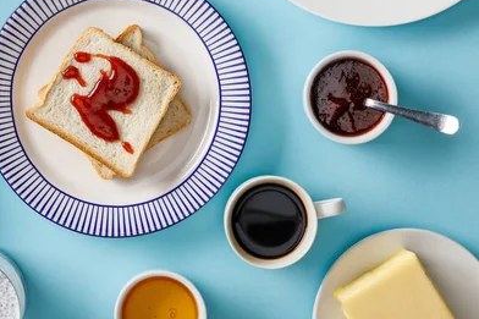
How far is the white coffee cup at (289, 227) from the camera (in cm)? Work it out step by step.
Edge pixels: (224, 210), (345, 210)
Physical size parallel to the image plane ≈ 9.4 cm
Apparent size = 345 − 224 = 121 px
Focal length ≈ 1010 px
Depth = focal length × physical size ÷ apparent size = 1010 × 9.4 ÷ 121 = 78.5 cm
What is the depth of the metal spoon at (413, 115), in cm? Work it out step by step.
Edge pixels: (365, 106), (459, 126)
Physical size parallel to the image plane ≈ 7.3 cm
Apparent size = √((459 − 365)² + (126 − 106)²) = 96 px
Depth = focal length × physical size ÷ apparent size = 1010 × 7.3 ÷ 96 = 76.8 cm
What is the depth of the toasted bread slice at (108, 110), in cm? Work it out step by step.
Edge pixels: (139, 27), (57, 136)
Physical size parallel to the image plane ≈ 11.0 cm
Apparent size = √((139 − 57)² + (136 − 27)²) = 136 px
Depth = focal length × physical size ÷ apparent size = 1010 × 11.0 ÷ 136 = 81.7 cm
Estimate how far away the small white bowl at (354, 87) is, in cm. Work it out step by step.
Edge pixels: (302, 97), (398, 97)
Physical size parallel to the image plane ≈ 7.5 cm
Apparent size = 398 − 302 = 96 px
Depth = focal length × physical size ÷ apparent size = 1010 × 7.5 ÷ 96 = 78.9 cm
